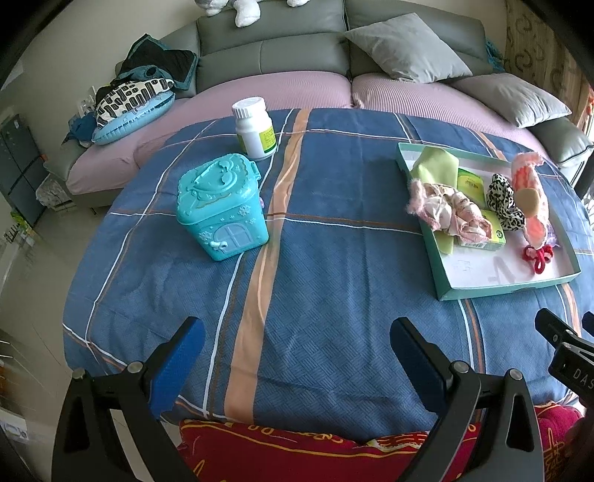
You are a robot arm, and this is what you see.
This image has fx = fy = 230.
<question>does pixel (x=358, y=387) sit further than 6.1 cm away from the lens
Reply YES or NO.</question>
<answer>YES</answer>
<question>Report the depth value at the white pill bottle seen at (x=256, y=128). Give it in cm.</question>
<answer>30.2 cm</answer>
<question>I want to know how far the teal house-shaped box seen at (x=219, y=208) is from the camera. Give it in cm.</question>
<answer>18.2 cm</answer>
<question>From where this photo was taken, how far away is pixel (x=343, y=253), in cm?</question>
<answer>22.8 cm</answer>
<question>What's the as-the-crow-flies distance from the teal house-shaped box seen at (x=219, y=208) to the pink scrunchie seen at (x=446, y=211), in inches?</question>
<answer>8.4 in</answer>
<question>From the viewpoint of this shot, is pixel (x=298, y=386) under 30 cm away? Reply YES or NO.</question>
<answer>YES</answer>
